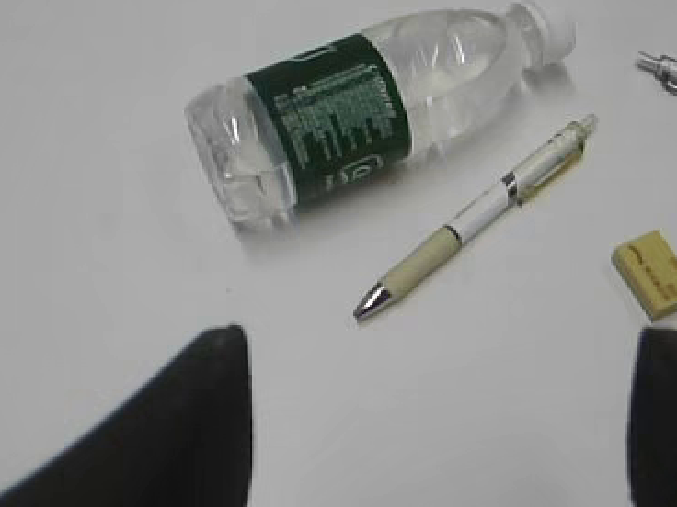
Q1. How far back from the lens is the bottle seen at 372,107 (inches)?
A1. Around 14.3 in.

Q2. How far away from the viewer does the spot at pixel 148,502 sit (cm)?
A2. I'd estimate 8.7 cm.

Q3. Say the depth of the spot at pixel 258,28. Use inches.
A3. I'd estimate 17.8 in.

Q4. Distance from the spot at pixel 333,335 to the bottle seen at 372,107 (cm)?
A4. It comes to 9.4 cm.

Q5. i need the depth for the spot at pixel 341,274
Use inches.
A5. 15.2 in.

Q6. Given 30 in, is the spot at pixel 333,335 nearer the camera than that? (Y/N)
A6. Y

